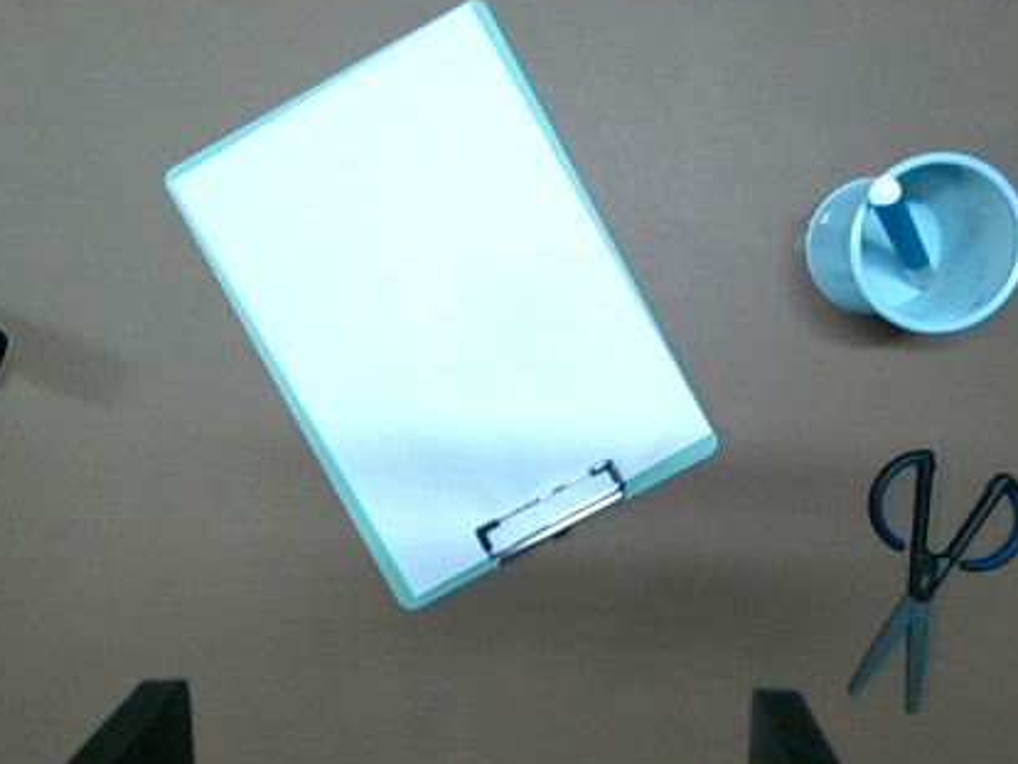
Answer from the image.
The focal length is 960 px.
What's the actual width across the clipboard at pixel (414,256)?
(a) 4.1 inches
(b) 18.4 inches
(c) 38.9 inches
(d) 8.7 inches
(d) 8.7 inches
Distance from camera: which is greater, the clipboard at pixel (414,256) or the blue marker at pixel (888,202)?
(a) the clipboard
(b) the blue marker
(a) the clipboard
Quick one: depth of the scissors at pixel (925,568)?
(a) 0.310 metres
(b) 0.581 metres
(b) 0.581 metres
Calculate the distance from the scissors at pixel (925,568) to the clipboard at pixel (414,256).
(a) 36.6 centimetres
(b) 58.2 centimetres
(a) 36.6 centimetres
